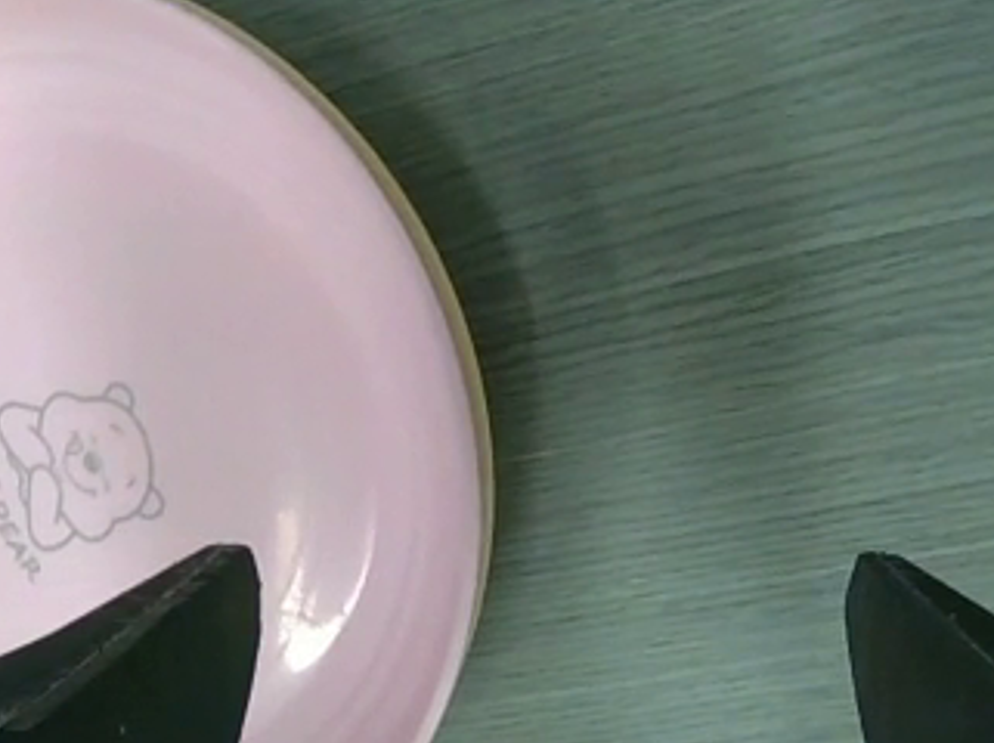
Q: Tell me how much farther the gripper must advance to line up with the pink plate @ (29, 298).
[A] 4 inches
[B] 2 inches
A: [A] 4 inches
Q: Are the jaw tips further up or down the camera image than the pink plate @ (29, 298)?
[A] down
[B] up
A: [A] down
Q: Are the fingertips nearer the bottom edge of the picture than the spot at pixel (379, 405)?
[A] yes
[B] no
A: [A] yes
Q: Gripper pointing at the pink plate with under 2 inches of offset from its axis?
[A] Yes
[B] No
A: [B] No
